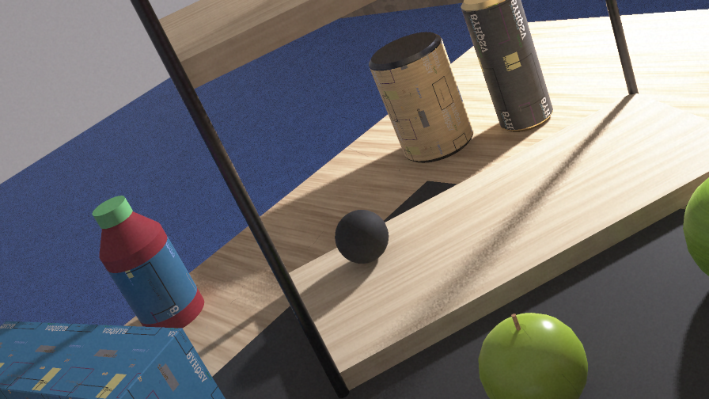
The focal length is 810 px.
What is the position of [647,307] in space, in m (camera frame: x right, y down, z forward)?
(0.184, 0.068, 0.509)

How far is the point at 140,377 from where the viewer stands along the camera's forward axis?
0.527 metres

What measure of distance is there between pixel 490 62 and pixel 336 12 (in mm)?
321

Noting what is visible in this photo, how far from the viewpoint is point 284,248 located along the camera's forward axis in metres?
0.761

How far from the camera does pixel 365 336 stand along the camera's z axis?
566mm

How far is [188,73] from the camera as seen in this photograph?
0.444 meters

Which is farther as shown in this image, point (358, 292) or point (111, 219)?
point (111, 219)

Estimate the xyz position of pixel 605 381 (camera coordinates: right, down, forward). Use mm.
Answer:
(146, 106, 470)

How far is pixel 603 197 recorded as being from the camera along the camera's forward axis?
601 millimetres

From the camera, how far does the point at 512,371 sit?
1.434ft

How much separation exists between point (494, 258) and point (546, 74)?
0.352 meters

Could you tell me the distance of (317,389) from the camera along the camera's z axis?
1.850ft

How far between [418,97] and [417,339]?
28.3 cm

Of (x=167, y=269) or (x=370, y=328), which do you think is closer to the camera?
(x=370, y=328)

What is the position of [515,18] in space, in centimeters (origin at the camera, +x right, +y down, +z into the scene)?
(14.5, -16.2, 72.7)

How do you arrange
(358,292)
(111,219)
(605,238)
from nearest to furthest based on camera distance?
(605,238)
(358,292)
(111,219)

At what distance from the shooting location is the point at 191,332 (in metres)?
0.696

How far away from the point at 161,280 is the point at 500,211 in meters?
0.290

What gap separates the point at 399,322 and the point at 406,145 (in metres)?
0.274

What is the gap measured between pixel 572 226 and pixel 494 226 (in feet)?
0.205

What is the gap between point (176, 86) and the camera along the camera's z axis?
1.452 feet

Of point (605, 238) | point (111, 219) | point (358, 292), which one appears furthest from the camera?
point (111, 219)
